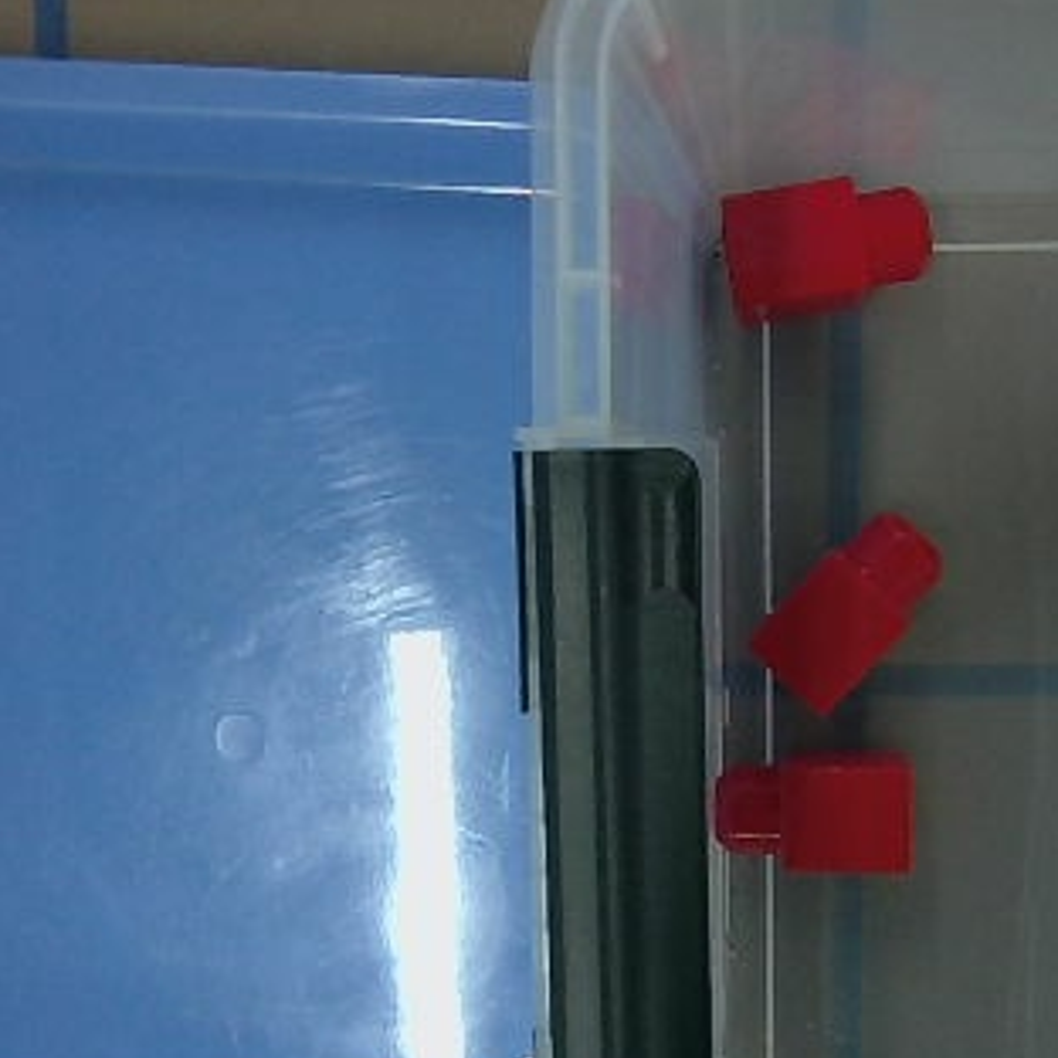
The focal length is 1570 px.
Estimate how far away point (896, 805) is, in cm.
44.3
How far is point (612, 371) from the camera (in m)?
0.304
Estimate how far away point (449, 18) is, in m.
0.464
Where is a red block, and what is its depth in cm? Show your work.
Position in the image: (829, 812)
Endpoints: (813, 757), (813, 869)
Size in pixels = 869 - 757 = 112 px
Real size ~ 3.2 cm
Depth = focal length * real size / size in pixels = 1570 * 3.2 / 112 = 44.9 cm
